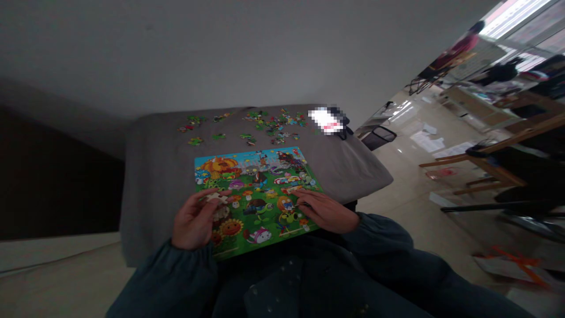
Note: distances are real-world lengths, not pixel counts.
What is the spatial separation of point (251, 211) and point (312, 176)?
200mm

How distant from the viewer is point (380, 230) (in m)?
0.25

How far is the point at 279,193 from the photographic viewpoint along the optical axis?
1.171 feet

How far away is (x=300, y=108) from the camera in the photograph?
0.59 m

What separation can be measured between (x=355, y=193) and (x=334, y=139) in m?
0.26

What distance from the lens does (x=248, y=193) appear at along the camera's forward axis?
1.125 feet

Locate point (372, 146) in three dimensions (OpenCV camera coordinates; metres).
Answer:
(0.920, -0.186, 1.526)

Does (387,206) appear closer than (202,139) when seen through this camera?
No

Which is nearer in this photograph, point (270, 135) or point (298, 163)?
point (298, 163)

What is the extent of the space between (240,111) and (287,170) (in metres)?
0.34

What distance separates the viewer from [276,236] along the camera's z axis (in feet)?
0.97

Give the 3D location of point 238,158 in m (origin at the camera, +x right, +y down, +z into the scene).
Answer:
(-0.138, -0.004, 0.402)

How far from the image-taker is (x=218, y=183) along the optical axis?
34.6 centimetres

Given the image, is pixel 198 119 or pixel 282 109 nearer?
pixel 198 119

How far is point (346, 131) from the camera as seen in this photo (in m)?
0.54

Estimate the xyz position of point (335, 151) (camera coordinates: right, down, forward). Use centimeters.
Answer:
(17.0, -3.7, 48.8)

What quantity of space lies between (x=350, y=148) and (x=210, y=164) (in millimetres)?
459

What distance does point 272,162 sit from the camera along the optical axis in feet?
1.35

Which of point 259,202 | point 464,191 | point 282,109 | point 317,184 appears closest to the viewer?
point 259,202

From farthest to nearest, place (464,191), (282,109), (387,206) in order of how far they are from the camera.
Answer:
(464,191)
(387,206)
(282,109)

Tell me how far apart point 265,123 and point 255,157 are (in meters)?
0.18

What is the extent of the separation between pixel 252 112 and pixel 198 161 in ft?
1.01

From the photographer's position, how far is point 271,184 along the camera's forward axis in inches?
14.48
